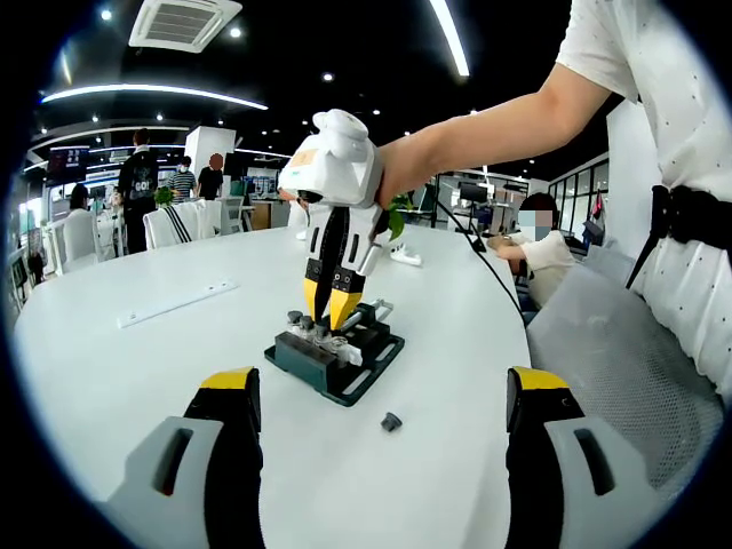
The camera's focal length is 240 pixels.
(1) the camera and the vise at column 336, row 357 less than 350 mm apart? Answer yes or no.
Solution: yes
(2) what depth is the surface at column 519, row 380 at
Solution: approx. 84 mm
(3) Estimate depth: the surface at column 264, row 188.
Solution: approx. 5419 mm
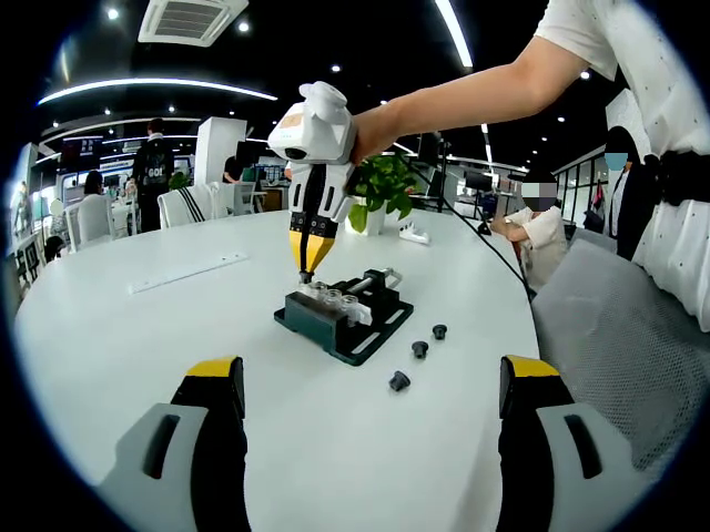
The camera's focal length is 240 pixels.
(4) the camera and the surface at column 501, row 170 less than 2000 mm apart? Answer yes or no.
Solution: no
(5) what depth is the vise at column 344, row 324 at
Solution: approx. 237 mm
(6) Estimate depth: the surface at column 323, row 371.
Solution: approx. 212 mm
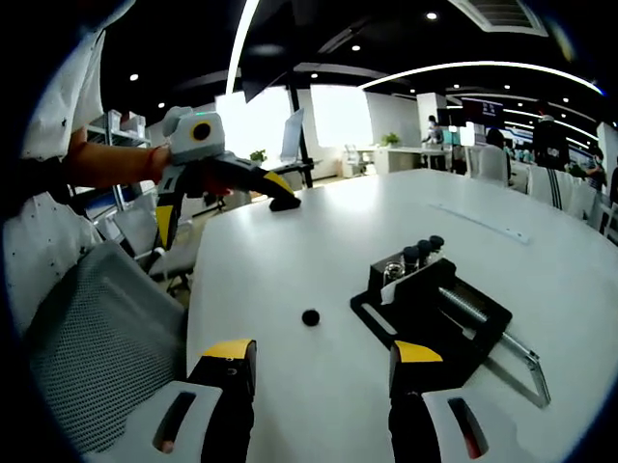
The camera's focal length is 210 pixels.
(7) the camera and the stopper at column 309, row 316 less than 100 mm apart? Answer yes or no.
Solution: no
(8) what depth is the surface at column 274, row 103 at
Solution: approx. 3727 mm
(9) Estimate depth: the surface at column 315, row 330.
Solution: approx. 201 mm
